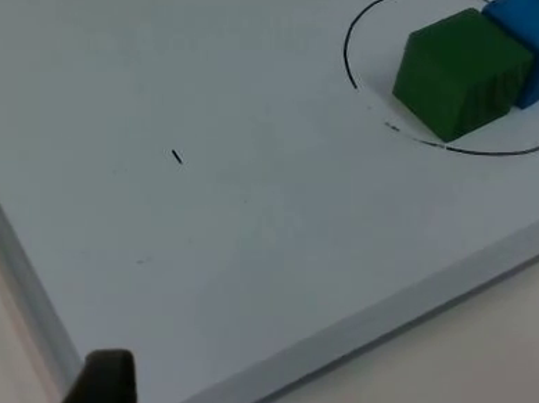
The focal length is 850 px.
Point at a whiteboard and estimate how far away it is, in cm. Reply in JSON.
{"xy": [193, 195], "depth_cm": 48.9}
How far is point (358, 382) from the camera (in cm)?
41.3
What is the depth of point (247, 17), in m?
0.590
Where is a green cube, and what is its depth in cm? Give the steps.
Location: (463, 74)
Edge pixels: (422, 121), (495, 27)
Size in pixels = √((495 - 422)² + (121 - 27)²) = 119 px
True size ≈ 6.7 cm
Depth = focal length × true size / size in pixels = 850 × 6.7 / 119 = 47.9 cm
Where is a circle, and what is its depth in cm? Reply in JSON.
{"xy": [398, 118], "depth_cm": 52.2}
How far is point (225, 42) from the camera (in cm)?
57.4
